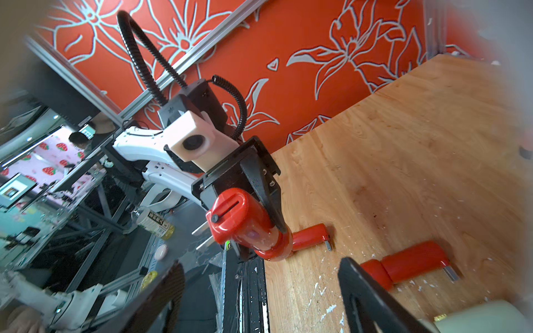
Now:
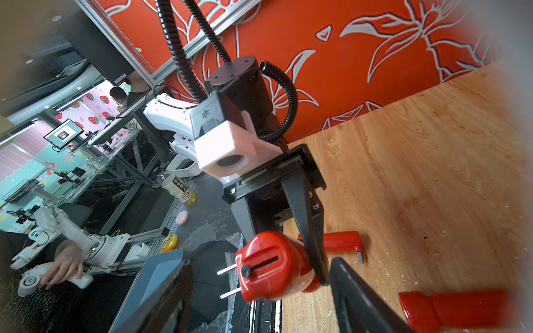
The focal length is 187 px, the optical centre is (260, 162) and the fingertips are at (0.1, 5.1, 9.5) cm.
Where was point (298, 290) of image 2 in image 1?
[263, 246]
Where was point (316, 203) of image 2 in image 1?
[272, 181]
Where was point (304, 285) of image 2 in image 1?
[269, 242]
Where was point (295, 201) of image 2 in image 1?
[252, 177]
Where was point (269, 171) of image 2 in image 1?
[230, 160]
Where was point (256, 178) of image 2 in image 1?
[220, 168]
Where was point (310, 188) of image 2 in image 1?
[264, 168]
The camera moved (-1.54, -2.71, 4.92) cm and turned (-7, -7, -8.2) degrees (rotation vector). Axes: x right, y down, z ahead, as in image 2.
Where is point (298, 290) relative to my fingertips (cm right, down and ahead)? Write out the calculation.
Match in image 1: (263, 246)
Lens distortion: small
With the camera's turn undone = (263, 246) rotated by (7, 7, 8.2) degrees = (275, 221)
Parallax in y = 221 - 290 = -69 px
Pixels from centre = 221 - 162 = 59 px
Depth = (focal length * move down - pixels from centre * move ahead) / parallax = (187 * (-2.71) - 59 * 4.92) / (-69) = (-506.77 - 290.28) / (-69) = -797.05 / (-69) = 11.6 cm
Right of the camera ≈ 2.3 cm
Down from the camera ≈ 7.5 cm
From the fingertips = (right, down, depth) - fingertips = (2.3, 7.5, 11.6) - (0.1, 5.1, 9.5) = (2.2, 2.4, 2.1) cm
Is that point where the fingertips would close? no
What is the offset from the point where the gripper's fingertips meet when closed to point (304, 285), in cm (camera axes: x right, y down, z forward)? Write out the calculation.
Match in image 1: (269, 242)
Lens distortion: small
With the camera's turn undone = (269, 242) rotated by (7, 7, 8.2) degrees = (282, 219)
Parallax in y = 219 - 285 = -66 px
Pixels from centre = 219 - 162 = 57 px
Depth = (focal length * move down - pixels from centre * move ahead) / parallax = (187 * (-2.71) - 57 * 4.92) / (-66) = (-506.77 - 280.44) / (-66) = -787.21 / (-66) = 11.9 cm
Right of the camera ≈ 2.8 cm
Down from the camera ≈ 7.4 cm
From the fingertips = (right, down, depth) - fingertips = (2.8, 7.4, 11.9) - (0.1, 5.1, 9.5) = (2.7, 2.3, 2.4) cm
Is that point where the fingertips would close? no
